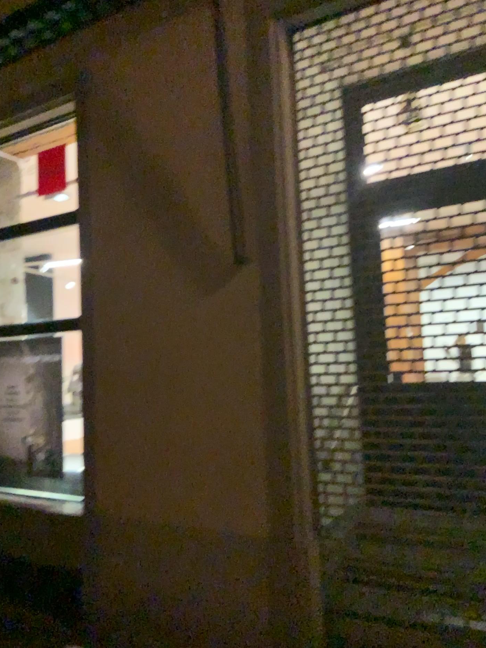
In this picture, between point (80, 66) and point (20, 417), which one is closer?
point (80, 66)

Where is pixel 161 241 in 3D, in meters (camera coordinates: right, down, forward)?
(-0.54, -0.55, 3.68)

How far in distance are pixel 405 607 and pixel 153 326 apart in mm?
2186

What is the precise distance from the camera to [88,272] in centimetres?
398

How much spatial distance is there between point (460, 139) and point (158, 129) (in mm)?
1918

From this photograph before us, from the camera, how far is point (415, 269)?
299 centimetres

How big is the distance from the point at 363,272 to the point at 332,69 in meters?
1.25

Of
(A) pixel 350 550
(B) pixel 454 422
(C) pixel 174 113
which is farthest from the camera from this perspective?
(C) pixel 174 113

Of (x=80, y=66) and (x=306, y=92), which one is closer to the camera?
(x=306, y=92)

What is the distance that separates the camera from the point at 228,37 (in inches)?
136

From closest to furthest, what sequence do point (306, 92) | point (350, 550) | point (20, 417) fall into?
point (350, 550), point (306, 92), point (20, 417)

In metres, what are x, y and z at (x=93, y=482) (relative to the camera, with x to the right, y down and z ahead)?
(-1.04, 1.10, 3.90)

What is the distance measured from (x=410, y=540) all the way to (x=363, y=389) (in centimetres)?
82

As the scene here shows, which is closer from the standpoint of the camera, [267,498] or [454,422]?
[454,422]

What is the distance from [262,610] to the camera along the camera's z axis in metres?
3.20

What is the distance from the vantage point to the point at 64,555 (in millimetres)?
3946

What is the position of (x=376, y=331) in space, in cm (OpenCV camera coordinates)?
(74, 4, 309)

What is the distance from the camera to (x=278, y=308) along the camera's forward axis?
328cm

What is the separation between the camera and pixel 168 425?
11.8 feet

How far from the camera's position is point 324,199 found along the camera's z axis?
3.29m

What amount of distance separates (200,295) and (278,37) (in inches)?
63.3

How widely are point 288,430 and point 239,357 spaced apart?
20.3 inches

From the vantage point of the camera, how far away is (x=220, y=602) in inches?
131
